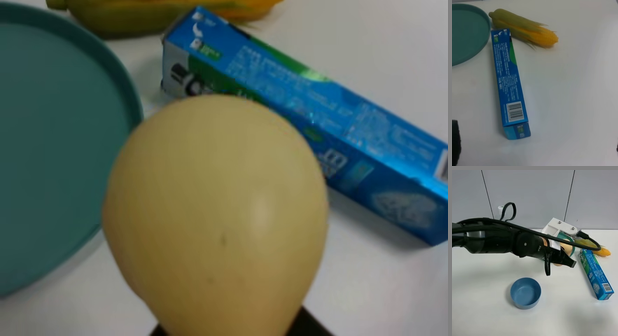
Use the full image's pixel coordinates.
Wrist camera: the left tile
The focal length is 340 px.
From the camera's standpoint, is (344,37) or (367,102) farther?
(344,37)

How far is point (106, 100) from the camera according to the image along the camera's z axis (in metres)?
0.261

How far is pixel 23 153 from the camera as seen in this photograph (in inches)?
9.34

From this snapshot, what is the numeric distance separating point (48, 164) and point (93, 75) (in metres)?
0.076

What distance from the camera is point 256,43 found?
248mm

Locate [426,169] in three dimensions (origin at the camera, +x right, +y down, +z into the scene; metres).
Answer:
(0.131, 0.011, 0.224)

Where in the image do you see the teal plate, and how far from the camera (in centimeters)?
[49, 154], 23.9 centimeters

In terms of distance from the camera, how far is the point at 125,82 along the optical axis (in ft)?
0.855

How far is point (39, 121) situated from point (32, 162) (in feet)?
0.102

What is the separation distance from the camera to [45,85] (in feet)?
0.849

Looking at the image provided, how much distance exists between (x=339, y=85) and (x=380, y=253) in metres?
0.121

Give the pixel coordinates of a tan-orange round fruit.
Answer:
(217, 217)

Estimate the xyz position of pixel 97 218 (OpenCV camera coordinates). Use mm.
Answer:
(-81, 43, 224)

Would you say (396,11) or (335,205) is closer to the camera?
(335,205)

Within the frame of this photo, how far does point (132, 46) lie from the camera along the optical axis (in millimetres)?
300

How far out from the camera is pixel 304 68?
0.802ft

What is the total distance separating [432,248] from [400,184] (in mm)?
67

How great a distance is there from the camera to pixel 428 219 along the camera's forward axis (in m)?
0.237
